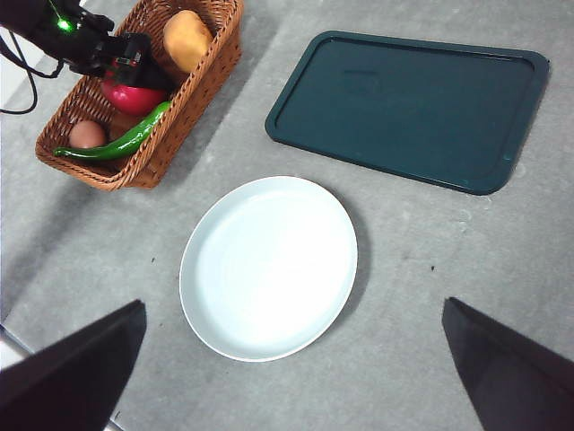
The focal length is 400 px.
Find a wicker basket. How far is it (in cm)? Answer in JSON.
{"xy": [142, 170], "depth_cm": 46.4}
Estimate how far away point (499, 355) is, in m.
0.093
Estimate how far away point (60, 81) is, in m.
0.699
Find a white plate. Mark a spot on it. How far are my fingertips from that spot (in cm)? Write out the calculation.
Where the fingertips would meet: at (297, 311), depth ≈ 12.3 cm
White plate: at (267, 269), depth ≈ 40.5 cm
Forward = object depth − fingertip depth = 40.5 − 12.3 = 28.2 cm
Right of the fingertips ≈ -2.8 cm
Down from the fingertips ≈ 2.6 cm
Straight-line distance = √(forward² + right² + down²) = √(28.2² + (-2.8)² + 2.6²) = 28.5 cm
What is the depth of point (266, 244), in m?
0.417
